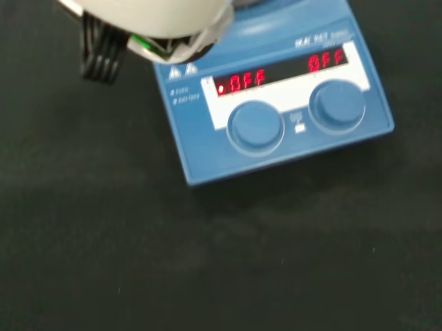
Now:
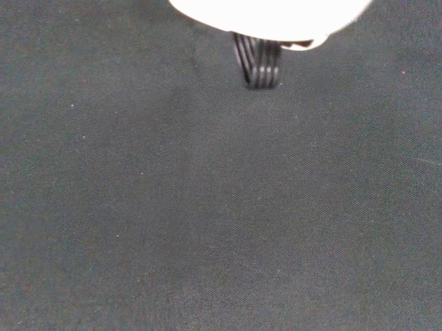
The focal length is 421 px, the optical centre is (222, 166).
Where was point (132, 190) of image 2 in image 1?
out of view
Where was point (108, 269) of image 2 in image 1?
out of view
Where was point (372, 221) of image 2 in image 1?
out of view
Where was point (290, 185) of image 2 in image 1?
out of view
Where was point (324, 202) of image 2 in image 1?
out of view
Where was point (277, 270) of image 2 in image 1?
out of view
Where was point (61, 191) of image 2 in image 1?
out of view
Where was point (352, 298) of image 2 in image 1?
out of view
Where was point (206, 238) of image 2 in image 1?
out of view
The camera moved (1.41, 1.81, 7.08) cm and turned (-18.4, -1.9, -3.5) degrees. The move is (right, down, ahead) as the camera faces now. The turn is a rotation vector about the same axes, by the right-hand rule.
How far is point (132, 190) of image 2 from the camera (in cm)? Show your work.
Match in image 1: out of view, so can't triangulate
Depth by eye: about 21.7 cm
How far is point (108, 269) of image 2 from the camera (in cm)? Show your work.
Match in image 1: out of view, so can't triangulate
Depth by eye: about 20.9 cm
